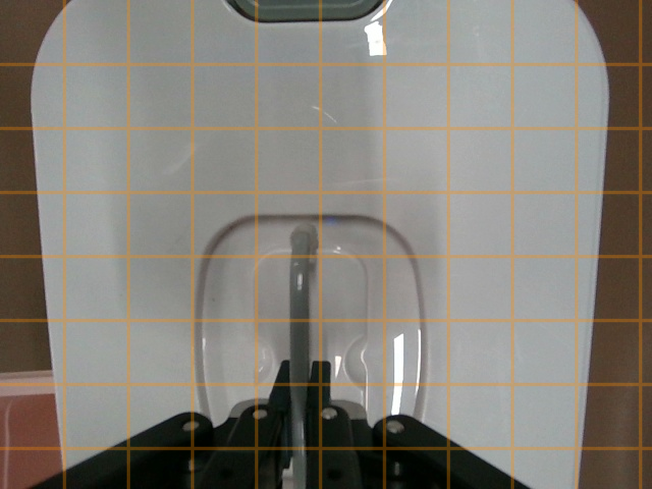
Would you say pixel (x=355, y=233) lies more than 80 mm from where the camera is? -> Yes
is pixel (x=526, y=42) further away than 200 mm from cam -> No
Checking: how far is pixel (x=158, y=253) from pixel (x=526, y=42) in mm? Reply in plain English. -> Roughly 157 mm in a straight line.
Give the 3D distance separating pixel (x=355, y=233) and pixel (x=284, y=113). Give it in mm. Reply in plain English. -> Close to 52 mm.
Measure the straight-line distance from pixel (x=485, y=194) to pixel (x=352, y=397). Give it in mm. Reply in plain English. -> It comes to 95 mm.
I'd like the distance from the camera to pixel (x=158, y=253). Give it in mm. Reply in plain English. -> Pixel (x=158, y=253) sits about 160 mm away.
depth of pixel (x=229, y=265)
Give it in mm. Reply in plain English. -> About 160 mm.
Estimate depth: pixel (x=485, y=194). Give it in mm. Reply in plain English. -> Its depth is about 144 mm.
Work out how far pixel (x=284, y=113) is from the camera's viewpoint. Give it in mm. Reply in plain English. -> The depth is 147 mm.
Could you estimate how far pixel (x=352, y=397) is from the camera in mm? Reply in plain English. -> Roughly 161 mm.
